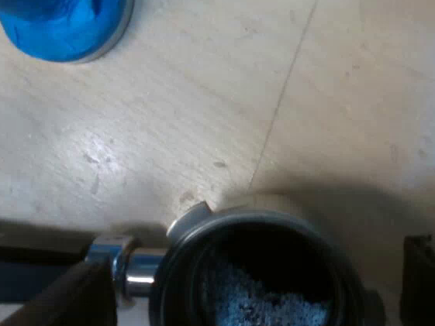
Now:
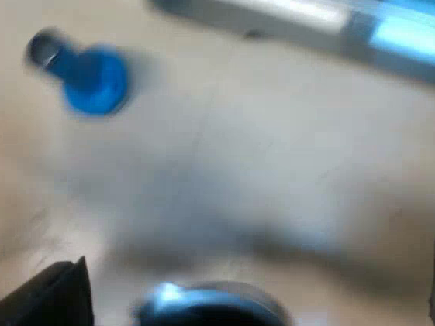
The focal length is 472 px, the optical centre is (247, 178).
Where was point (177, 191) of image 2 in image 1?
hidden
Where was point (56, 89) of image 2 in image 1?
out of view
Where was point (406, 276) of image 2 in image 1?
out of view
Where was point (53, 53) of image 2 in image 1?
out of view
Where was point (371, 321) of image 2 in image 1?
out of view
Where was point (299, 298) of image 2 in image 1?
out of view
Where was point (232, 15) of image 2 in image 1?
out of view
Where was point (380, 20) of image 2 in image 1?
out of view
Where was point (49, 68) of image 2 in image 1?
out of view
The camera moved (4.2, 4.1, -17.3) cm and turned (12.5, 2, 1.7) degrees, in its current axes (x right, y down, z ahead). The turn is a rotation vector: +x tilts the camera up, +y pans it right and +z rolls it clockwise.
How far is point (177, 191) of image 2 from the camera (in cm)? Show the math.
In image 1: hidden, so can't triangulate
Estimated depth ~ 33.2 cm
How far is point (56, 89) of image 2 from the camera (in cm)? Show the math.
In image 1: out of view, so can't triangulate
Estimated depth ~ 35.9 cm
